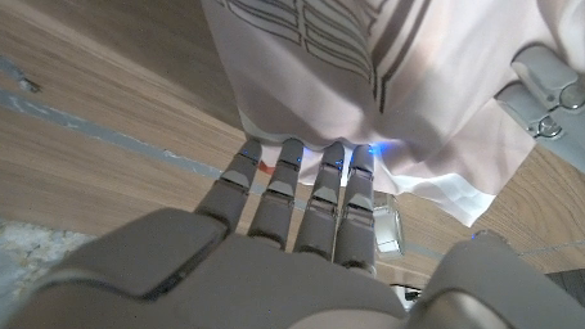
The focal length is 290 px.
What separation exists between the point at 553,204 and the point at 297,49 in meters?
0.335

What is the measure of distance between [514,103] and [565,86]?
22mm

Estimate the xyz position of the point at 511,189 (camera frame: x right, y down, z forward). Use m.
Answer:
(0.218, 0.023, 0.254)

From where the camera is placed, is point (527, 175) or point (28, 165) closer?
point (527, 175)

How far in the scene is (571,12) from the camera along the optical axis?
0.291ft

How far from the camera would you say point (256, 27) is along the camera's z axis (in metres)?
0.125

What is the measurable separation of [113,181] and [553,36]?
0.333 meters

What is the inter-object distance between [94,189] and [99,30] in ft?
0.645

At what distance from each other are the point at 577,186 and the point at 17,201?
22.49 inches

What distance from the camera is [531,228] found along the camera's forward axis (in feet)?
1.086

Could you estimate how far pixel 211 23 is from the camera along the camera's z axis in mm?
127

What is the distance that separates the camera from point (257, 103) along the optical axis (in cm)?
15.3

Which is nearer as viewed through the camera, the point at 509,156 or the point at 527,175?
the point at 509,156

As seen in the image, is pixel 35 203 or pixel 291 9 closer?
pixel 291 9

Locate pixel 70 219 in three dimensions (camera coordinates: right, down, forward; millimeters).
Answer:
(-258, 62, 383)

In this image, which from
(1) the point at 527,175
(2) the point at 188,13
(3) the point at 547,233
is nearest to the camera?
(2) the point at 188,13

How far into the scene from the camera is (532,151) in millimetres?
204

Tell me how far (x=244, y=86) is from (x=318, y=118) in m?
0.038

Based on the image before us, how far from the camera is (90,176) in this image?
0.288 metres

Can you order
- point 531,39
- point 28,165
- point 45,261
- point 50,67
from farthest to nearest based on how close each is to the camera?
point 45,261, point 28,165, point 50,67, point 531,39

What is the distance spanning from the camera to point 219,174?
26.8 centimetres

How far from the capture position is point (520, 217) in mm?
309

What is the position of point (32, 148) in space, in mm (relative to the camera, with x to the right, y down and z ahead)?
(-195, -10, 256)
